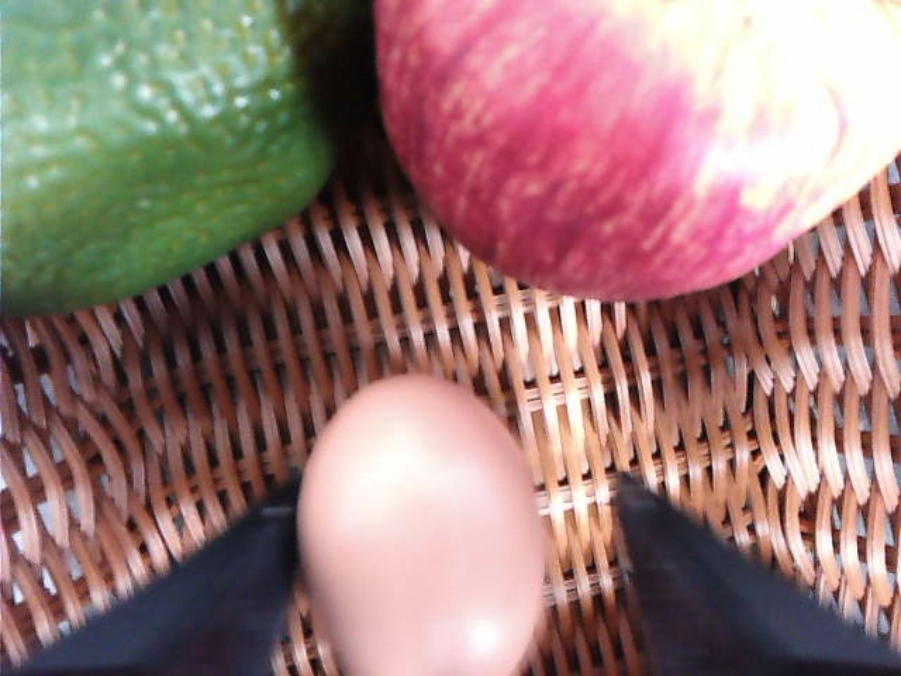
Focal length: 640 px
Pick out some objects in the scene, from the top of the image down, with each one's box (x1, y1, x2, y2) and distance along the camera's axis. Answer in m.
green avocado: [0, 0, 374, 315]; 0.078 m
red apple: [376, 0, 901, 300]; 0.060 m
brown wicker basket: [0, 135, 901, 675]; 0.132 m

